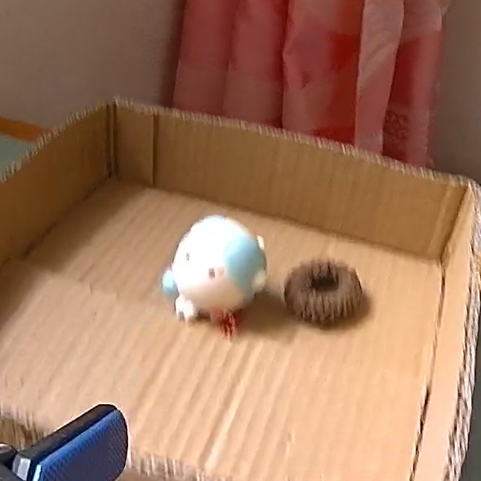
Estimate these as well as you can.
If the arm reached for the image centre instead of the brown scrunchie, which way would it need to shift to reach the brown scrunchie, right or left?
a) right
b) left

a) right

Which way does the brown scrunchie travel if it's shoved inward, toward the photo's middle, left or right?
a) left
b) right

a) left

